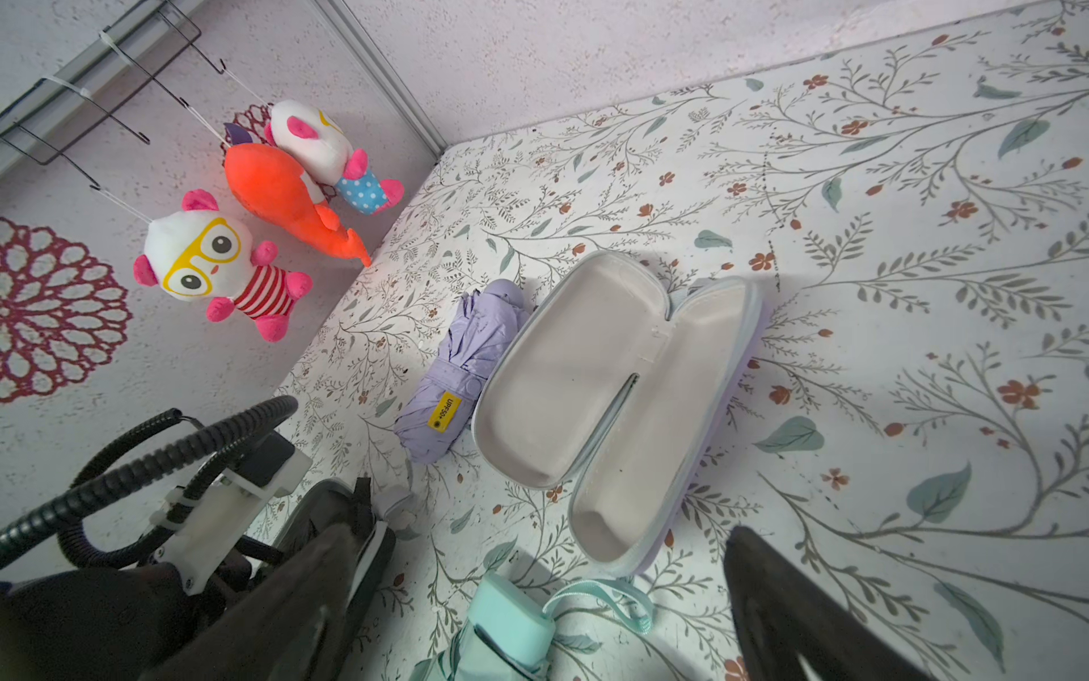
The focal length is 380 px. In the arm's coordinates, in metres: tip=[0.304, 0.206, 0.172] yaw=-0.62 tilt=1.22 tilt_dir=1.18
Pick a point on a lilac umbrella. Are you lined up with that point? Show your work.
Lilac umbrella: pixel (465, 365)
Where the gripper would land, going straight down: (695, 617)
Error right in the image ≈ -0.147 m
Error up in the image ≈ 0.174 m
Image right, in the arm's axes = (cos(yaw), sin(yaw)) = (cos(-0.62), sin(-0.62)) = (0.814, -0.581)
Image up, in the arm's axes = (-sin(yaw), cos(yaw)) = (0.581, 0.814)
Move = error right * image right + error up * image up = -0.147 * (0.814, -0.581) + 0.174 * (0.581, 0.814) = (-0.019, 0.227) m
Goal = tip + move = (0.304, 0.206) + (-0.019, 0.227) = (0.285, 0.433) m
Distance to move = sqrt((-0.019)^2 + 0.227^2) = 0.228 m
Lined up (within 0.02 m)? 0.228 >= 0.02, so no
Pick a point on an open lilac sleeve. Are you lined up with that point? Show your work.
Open lilac sleeve: pixel (590, 384)
Where the gripper would land, going straight down: (695, 617)
Error right in the image ≈ -0.044 m
Error up in the image ≈ 0.141 m
Image right, in the arm's axes = (cos(yaw), sin(yaw)) = (cos(-0.62), sin(-0.62)) = (0.814, -0.581)
Image up, in the arm's axes = (-sin(yaw), cos(yaw)) = (0.581, 0.814)
Move = error right * image right + error up * image up = -0.044 * (0.814, -0.581) + 0.141 * (0.581, 0.814) = (0.046, 0.140) m
Goal = tip + move = (0.304, 0.206) + (0.046, 0.140) = (0.350, 0.346) m
Distance to move = sqrt(0.046^2 + 0.140^2) = 0.147 m
Lined up (within 0.02 m)? 0.147 >= 0.02, so no
